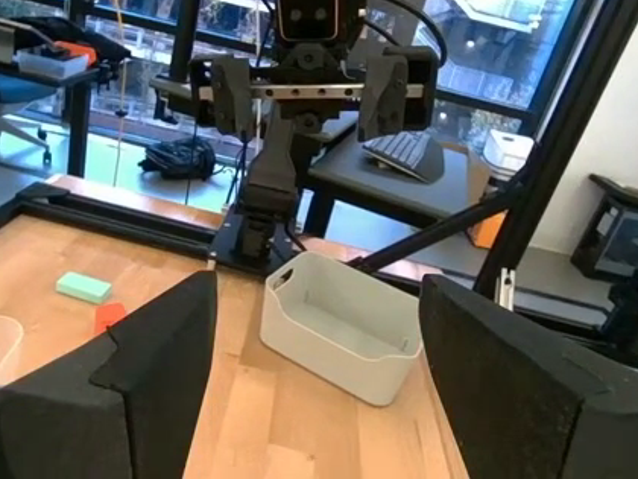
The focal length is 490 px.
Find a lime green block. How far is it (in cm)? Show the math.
Location: (90, 289)
Endpoints: (58, 280), (109, 295)
Size in pixels = √((109 − 58)² + (295 − 280)²) = 53 px
True size ≈ 7.0 cm
Distance from the camera = focal length × true size / size in pixels = 490 × 7.0 / 53 = 64.7 cm
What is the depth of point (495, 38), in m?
3.288
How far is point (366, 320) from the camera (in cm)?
67.3
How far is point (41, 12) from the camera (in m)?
3.351
